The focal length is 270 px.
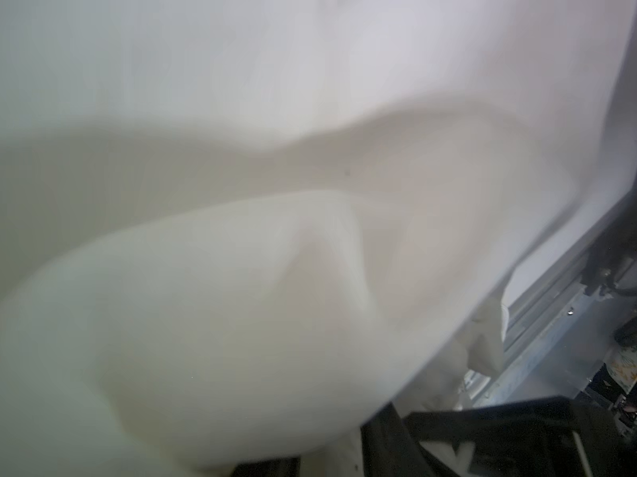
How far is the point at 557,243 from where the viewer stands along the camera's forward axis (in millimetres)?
196

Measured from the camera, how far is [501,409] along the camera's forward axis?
12.5 cm

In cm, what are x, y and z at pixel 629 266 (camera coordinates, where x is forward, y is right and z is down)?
(27.7, 34.7, 3.0)

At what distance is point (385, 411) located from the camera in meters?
0.073

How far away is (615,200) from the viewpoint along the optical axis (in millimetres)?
219

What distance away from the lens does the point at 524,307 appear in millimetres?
206

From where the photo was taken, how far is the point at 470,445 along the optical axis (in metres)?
0.128

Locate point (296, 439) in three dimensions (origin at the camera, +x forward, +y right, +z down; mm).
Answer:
(78, -6, 54)

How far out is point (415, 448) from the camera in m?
0.062

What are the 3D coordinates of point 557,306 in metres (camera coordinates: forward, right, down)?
(0.242, 0.228, 0.061)

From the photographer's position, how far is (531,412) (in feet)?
0.389

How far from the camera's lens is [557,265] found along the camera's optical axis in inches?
8.23
